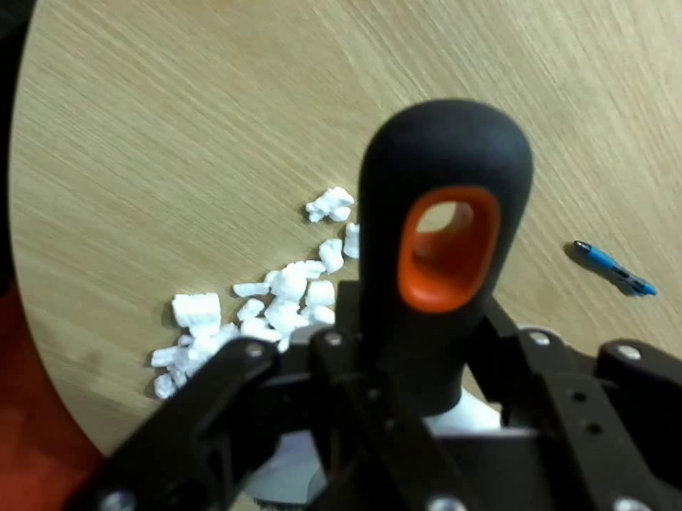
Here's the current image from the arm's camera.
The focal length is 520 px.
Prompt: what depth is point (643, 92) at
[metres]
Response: 0.385

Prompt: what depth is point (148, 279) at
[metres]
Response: 0.354

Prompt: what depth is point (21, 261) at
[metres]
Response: 0.320

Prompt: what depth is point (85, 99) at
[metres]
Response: 0.281

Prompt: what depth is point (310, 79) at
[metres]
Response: 0.312

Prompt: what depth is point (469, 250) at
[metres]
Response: 0.124

